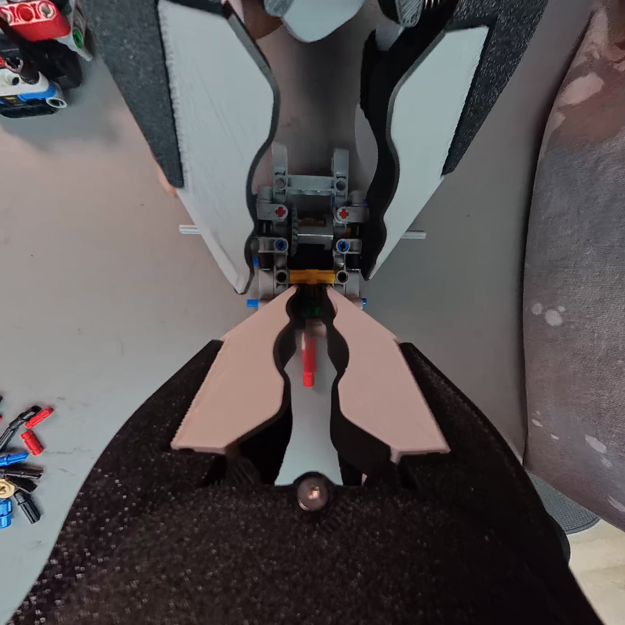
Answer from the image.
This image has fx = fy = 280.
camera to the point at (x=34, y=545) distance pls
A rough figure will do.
approx. 18 cm
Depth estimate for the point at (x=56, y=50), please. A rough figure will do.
approx. 13 cm
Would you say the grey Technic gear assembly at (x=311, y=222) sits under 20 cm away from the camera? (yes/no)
yes
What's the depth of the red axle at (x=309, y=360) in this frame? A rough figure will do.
approx. 16 cm
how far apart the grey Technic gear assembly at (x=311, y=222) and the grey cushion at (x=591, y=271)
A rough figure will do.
approx. 14 cm
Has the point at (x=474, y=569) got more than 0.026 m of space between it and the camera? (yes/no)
yes
